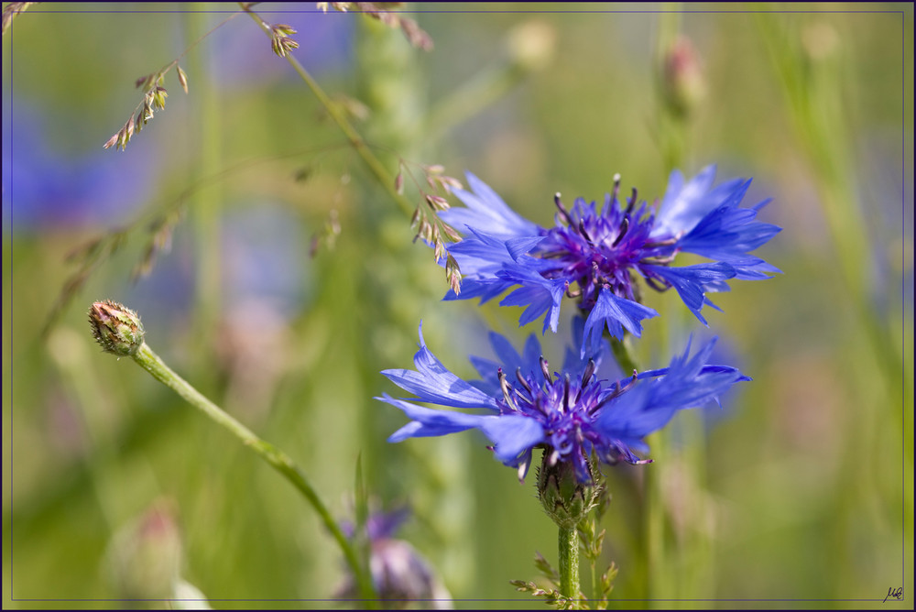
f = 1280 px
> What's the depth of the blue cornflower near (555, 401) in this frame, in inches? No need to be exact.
The depth of the blue cornflower near (555, 401) is 6 inches.
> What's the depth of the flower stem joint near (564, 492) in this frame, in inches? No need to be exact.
The depth of the flower stem joint near (564, 492) is 6 inches.
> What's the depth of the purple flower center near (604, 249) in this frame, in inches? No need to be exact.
The depth of the purple flower center near (604, 249) is 6 inches.
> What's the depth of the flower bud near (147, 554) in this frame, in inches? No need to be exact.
The depth of the flower bud near (147, 554) is 7 inches.
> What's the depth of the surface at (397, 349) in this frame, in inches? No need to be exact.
The depth of the surface at (397, 349) is 9 inches.
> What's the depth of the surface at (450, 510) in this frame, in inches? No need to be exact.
The depth of the surface at (450, 510) is 9 inches.
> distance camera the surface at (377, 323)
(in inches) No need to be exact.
The camera is separated from the surface at (377, 323) by 9 inches.
